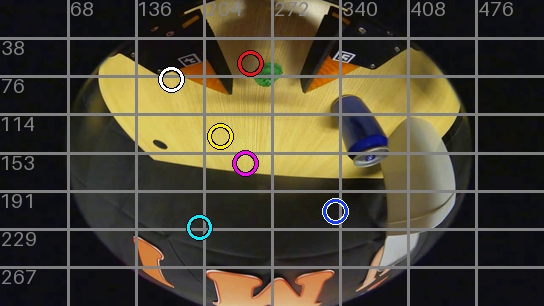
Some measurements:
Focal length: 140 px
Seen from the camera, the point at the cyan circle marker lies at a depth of 31.5 centimeters.
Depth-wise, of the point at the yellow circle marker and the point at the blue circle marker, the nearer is the point at the yellow circle marker.
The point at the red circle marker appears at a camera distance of 15.0 centimeters.
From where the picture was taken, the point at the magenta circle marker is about 42.7 centimeters away.
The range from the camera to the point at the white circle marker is 15.6 centimeters.
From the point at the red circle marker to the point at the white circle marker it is 14.4 centimeters.
